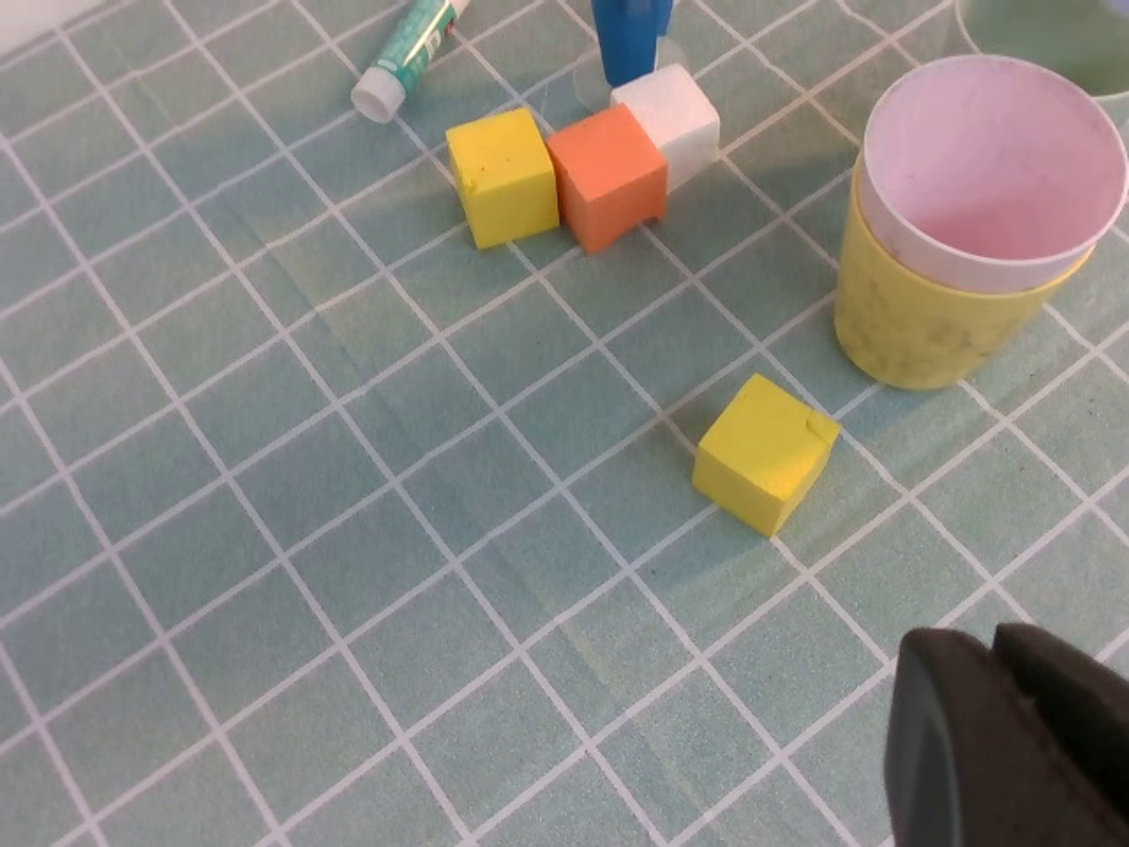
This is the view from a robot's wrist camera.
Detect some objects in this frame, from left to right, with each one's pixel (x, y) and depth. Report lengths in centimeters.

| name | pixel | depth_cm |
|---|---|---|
| green tube | [406, 57] | 46.5 |
| yellow cube | [503, 168] | 41.3 |
| orange cube | [611, 175] | 40.9 |
| white cube | [669, 104] | 43.1 |
| yellow cube | [768, 449] | 35.9 |
| yellow cup | [902, 329] | 35.4 |
| pink cup | [979, 173] | 37.0 |

